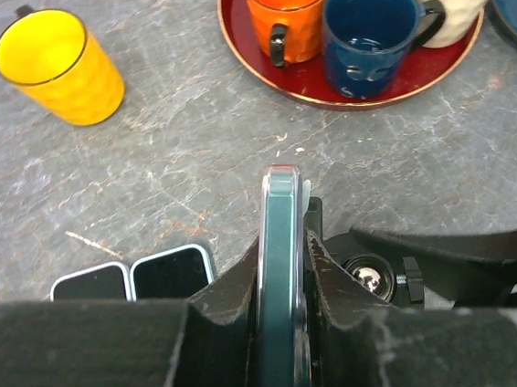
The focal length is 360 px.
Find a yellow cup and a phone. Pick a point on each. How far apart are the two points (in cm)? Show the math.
Yellow cup: at (47, 54), depth ≈ 37.2 cm
Phone: at (175, 273), depth ≈ 33.5 cm
Difference across the image ≈ 26.6 cm
Depth difference = 37.2 - 33.5 = 3.7 cm
Straight-line distance = sqrt(difference across the image^2 + depth difference^2) = sqrt(26.6^2 + 3.7^2) = 26.9 cm
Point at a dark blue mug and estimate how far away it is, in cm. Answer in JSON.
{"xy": [373, 15], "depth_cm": 36.4}
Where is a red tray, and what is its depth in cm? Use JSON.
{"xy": [301, 81], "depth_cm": 40.0}
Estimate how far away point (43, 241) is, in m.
0.363
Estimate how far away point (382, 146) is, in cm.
37.7
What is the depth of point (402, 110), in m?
0.389
